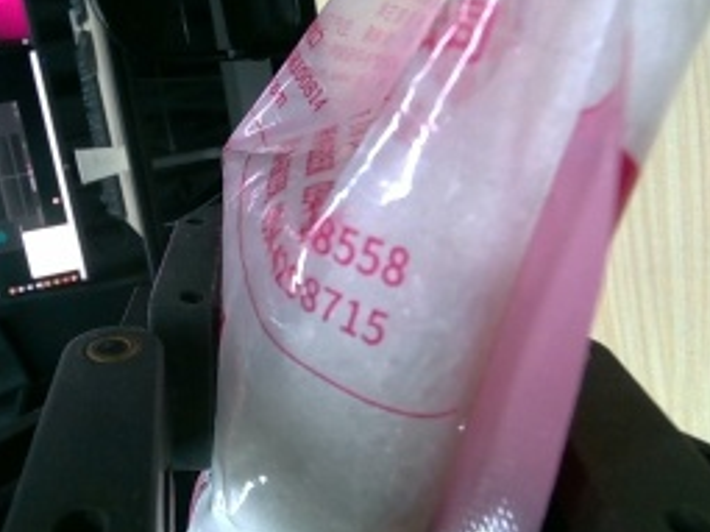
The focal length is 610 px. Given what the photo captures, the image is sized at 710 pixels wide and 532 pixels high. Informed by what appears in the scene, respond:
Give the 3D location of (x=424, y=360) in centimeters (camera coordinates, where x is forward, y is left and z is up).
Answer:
(6.3, -0.7, -0.9)

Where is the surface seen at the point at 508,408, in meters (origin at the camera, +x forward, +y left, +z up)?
(0.063, -0.015, -0.014)

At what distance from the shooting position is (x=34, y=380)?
2098 mm

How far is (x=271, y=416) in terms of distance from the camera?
2.70 inches

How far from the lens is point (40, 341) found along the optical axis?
77.98 inches

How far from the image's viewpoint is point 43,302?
6.297 ft

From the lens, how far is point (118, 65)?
47.27 inches

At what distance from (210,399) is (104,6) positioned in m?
1.176

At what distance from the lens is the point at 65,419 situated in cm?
6.1

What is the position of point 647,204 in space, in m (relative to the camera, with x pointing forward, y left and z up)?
(0.275, -0.122, 0.026)

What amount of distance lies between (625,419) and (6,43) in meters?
1.926

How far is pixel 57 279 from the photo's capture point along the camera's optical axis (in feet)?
5.783

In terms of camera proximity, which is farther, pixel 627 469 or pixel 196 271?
pixel 196 271

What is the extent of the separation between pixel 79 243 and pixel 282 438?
1892 millimetres

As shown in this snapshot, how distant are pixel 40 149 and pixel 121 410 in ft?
6.154

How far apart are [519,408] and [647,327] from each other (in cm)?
25.5

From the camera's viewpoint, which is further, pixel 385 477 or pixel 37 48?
pixel 37 48

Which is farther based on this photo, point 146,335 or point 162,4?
point 162,4

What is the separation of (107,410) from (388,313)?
0.032m

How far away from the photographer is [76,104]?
1708mm

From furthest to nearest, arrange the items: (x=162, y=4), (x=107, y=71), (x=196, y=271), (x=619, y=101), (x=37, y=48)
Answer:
(x=37, y=48), (x=107, y=71), (x=162, y=4), (x=196, y=271), (x=619, y=101)

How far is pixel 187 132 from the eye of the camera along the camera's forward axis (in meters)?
1.956

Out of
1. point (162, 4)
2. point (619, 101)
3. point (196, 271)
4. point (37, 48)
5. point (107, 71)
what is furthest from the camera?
point (37, 48)
